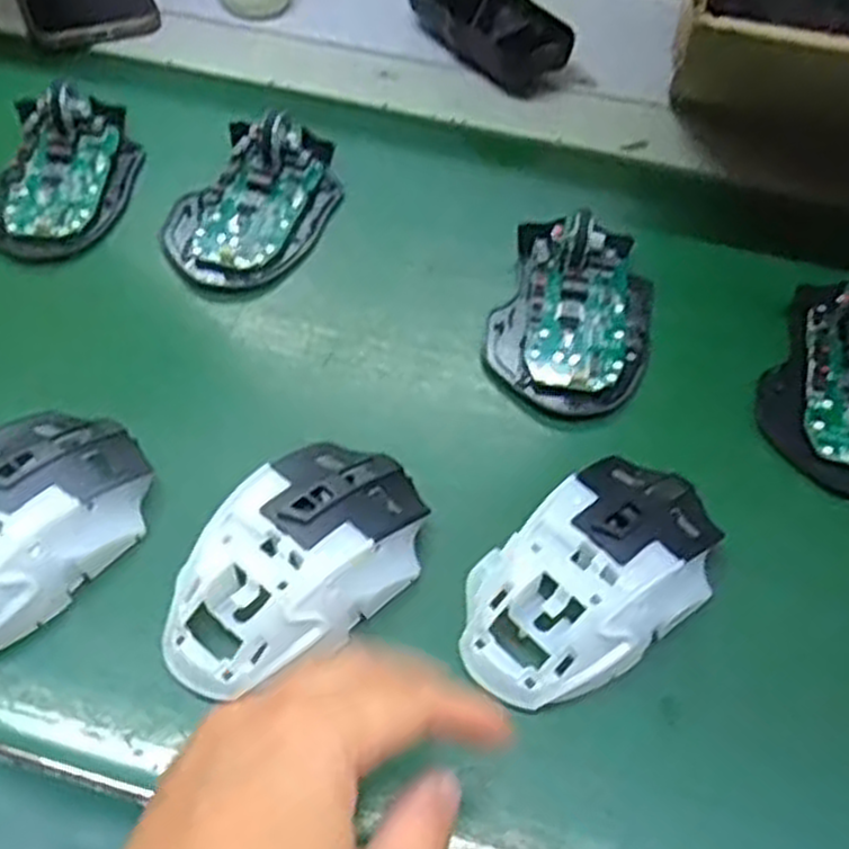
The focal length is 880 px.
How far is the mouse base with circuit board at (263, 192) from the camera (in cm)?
44.2
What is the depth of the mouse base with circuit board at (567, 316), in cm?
40.5
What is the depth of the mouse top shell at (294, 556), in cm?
32.4
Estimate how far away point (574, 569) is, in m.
0.31
